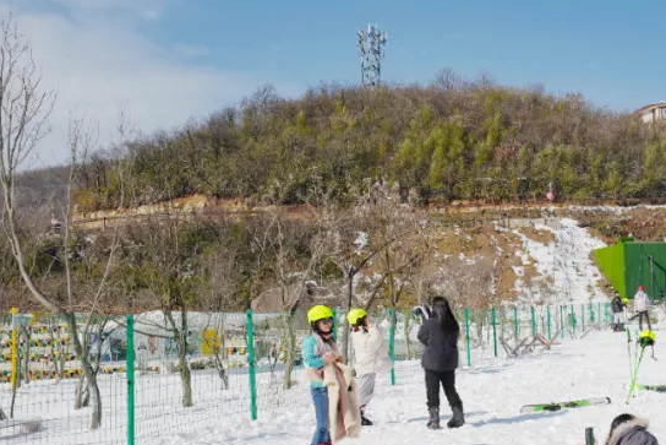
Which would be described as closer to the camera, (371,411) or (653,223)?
(371,411)

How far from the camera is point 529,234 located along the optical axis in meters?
44.7

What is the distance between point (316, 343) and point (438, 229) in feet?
105

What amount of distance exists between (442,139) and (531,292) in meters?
17.0

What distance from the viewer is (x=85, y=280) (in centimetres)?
3224

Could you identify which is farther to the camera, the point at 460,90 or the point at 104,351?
the point at 460,90

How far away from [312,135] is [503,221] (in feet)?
48.1

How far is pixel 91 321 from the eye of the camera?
41.2ft

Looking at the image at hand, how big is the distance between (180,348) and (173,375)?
6273 mm

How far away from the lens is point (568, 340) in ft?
87.6

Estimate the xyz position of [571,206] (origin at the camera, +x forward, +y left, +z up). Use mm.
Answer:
(48317, -13389, 904)

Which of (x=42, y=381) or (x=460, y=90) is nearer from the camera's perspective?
(x=42, y=381)

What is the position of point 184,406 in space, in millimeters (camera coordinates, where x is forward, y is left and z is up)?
(14089, 2312, -2889)

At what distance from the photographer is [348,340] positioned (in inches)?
680

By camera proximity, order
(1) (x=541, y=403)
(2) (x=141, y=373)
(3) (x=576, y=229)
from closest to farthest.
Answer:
(1) (x=541, y=403) < (2) (x=141, y=373) < (3) (x=576, y=229)

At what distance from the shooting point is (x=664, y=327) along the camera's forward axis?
2925cm

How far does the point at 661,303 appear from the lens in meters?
37.5

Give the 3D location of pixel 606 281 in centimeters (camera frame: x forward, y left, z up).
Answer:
(4072, -1303, -280)

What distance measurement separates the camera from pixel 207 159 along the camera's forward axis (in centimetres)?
5251

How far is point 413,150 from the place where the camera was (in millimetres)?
53079

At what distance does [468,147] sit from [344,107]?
970 cm

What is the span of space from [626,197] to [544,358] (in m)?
32.4

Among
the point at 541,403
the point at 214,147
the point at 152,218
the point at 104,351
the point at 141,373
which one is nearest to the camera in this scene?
the point at 541,403
